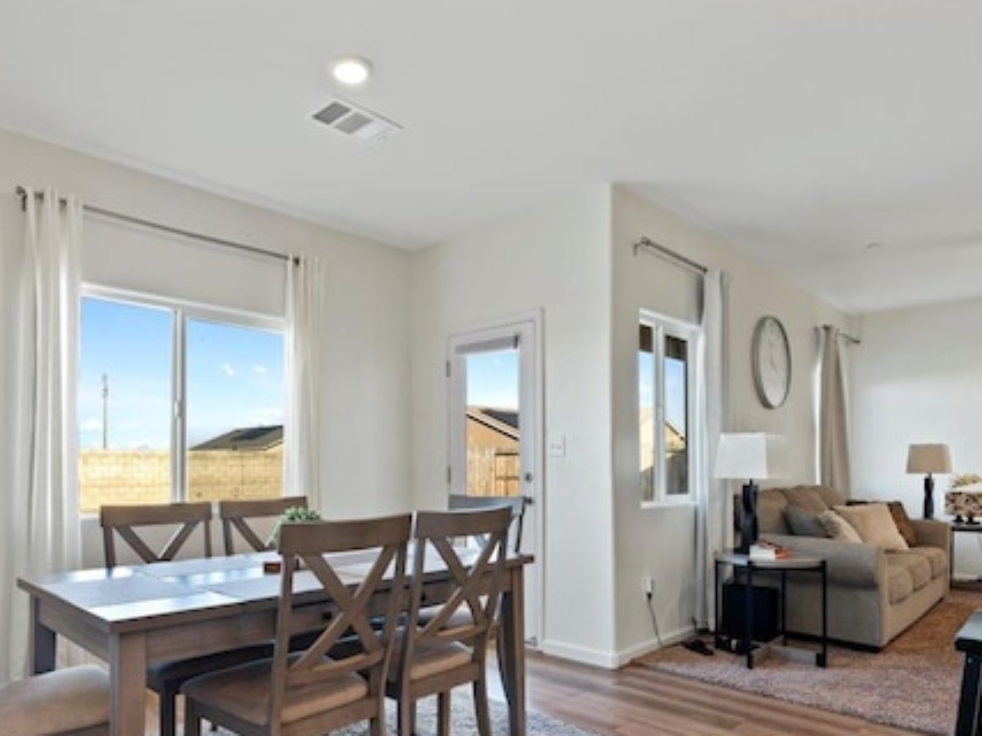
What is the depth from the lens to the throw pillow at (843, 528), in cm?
491.8
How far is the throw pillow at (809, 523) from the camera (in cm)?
502.3
